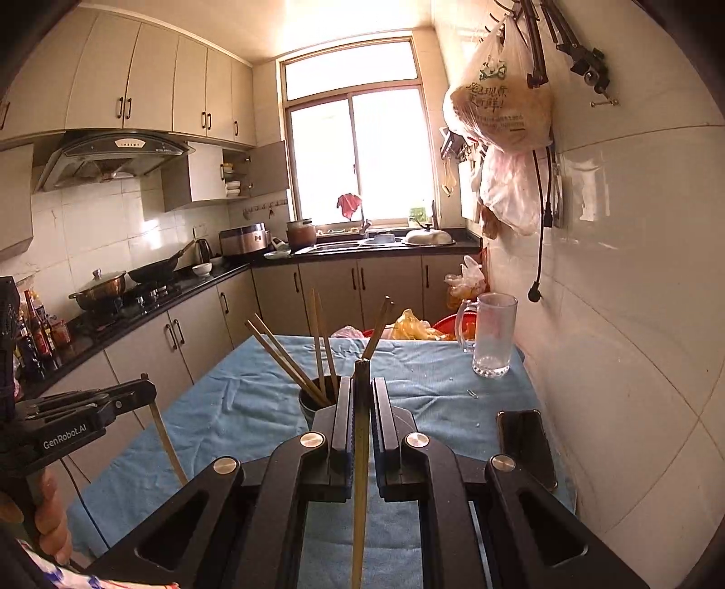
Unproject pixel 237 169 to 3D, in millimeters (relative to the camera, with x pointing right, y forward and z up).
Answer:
(-1035, 2011, 1237)

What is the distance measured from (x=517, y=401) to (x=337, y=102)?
7.786 feet

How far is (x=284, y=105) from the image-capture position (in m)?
1.847

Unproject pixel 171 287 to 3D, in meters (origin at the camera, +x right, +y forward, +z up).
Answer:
(-1.069, 1.332, 0.147)

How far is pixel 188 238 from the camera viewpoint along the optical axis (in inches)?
70.29

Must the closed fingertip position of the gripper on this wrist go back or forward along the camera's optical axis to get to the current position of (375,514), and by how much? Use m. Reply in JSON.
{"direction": "forward", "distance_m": 0.143}

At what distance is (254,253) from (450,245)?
4.165 feet

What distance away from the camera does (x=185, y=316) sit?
119.8 centimetres

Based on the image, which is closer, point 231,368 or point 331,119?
point 231,368

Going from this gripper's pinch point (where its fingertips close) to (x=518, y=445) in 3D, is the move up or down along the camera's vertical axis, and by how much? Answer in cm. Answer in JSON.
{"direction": "down", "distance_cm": 15.6}

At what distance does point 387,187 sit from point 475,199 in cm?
117.1

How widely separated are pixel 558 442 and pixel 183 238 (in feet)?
7.657

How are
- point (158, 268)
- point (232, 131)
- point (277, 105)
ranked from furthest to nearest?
point (277, 105) → point (232, 131) → point (158, 268)

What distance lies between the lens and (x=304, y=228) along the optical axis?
1949 millimetres

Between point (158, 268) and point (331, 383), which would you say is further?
point (158, 268)

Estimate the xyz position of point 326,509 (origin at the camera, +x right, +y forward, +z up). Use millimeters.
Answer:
(-38, 283, -245)

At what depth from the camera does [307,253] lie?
1.715 metres

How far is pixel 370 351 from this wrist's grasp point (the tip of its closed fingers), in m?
0.216

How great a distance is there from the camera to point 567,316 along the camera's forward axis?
488 millimetres

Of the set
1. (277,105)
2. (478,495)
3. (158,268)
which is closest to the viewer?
(478,495)

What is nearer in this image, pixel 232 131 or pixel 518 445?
pixel 518 445

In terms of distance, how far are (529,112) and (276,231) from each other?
211.6 centimetres

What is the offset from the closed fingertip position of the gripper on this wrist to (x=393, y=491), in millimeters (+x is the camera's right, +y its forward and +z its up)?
(9, -63, -14)

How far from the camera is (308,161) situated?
2051 mm

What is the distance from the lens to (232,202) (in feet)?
7.115

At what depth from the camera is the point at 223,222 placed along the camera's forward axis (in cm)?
216.5

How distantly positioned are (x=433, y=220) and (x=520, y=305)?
1.203 metres
